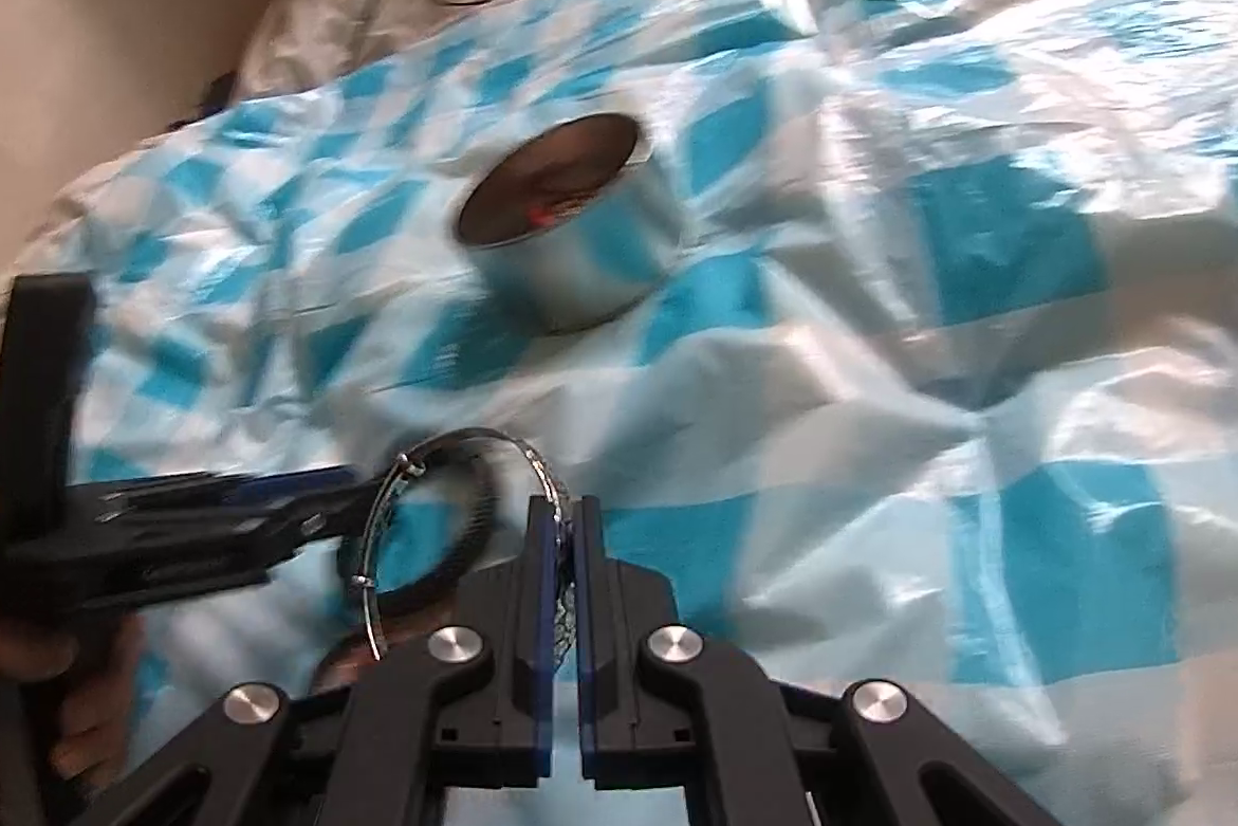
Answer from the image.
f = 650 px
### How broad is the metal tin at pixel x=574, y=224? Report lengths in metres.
Something like 0.086 metres.

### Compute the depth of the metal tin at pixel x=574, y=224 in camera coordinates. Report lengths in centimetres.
That's 23.7 centimetres.

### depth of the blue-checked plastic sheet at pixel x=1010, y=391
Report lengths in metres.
The blue-checked plastic sheet at pixel x=1010, y=391 sits about 0.149 metres away.

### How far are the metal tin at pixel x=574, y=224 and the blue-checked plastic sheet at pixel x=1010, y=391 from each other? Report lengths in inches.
~6.3 inches

